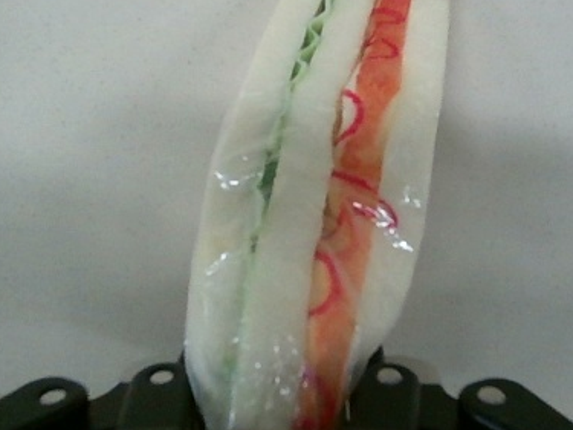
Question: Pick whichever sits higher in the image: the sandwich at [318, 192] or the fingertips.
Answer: The sandwich at [318, 192]

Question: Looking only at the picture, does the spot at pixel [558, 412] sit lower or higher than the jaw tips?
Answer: Lower

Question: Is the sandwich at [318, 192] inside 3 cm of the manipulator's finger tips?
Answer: No

